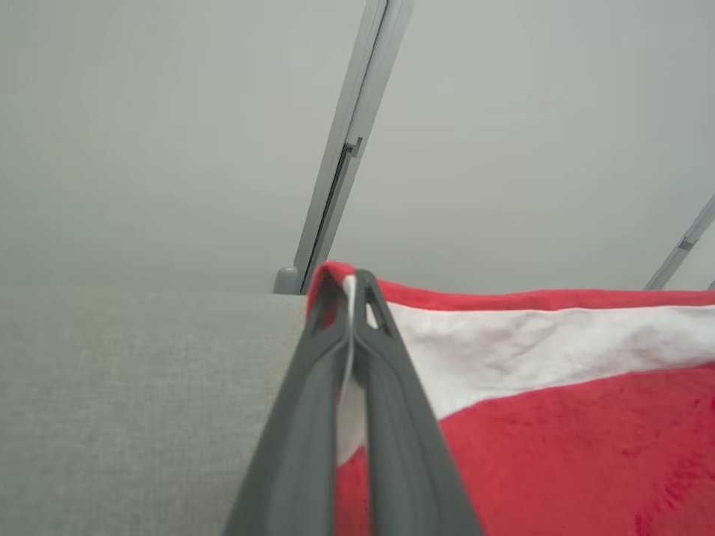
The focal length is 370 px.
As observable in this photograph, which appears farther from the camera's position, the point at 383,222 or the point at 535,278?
the point at 535,278

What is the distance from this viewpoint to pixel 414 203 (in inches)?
27.77

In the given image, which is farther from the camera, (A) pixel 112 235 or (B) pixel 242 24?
(A) pixel 112 235

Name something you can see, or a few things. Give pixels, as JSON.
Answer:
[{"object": "white hem", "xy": [553, 347]}]

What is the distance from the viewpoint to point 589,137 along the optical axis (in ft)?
2.467

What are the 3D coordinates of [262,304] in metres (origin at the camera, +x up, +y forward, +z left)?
(-0.035, 0.353, 0.091)

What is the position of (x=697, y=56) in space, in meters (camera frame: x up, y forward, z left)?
(0.449, 0.714, -0.724)

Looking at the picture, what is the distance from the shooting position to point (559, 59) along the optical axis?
2.105 feet

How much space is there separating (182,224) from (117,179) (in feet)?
0.357

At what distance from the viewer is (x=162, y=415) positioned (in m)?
0.220

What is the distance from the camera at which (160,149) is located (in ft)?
1.679

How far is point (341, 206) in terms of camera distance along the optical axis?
0.662m

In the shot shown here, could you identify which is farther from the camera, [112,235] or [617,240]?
[617,240]

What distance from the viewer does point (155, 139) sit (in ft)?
1.649

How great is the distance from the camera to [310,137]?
577 mm

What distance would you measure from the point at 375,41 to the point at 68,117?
435 mm

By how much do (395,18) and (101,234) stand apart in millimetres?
550

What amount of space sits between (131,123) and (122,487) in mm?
471
